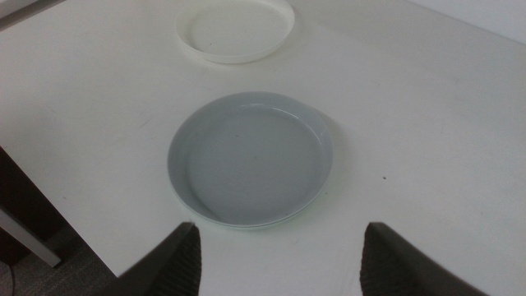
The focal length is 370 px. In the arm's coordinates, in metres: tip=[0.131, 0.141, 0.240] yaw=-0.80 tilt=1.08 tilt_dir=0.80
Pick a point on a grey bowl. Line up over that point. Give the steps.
Grey bowl: pixel (251, 152)
Spot straight below the gripper: below the image
Offset right in the image ≈ -0.034 m
Offset up in the image ≈ 0.228 m
Image right, in the arm's axes = (cos(yaw), sin(yaw)) = (cos(-0.80), sin(-0.80)) = (0.697, -0.717)
Image up, in the arm's axes = (-sin(yaw), cos(yaw)) = (0.717, 0.697)
Move = offset right × image right + offset up × image up = -0.034 × (0.697, -0.717) + 0.228 × (0.717, 0.697) = (0.140, 0.183) m
New position = tip + move = (0.131, 0.141) + (0.140, 0.183) = (0.271, 0.324) m
Length of the move = √(0.140² + 0.183²) = 0.230 m
Already lined up (within 0.02 m)? 0.230 ≥ 0.02, so no
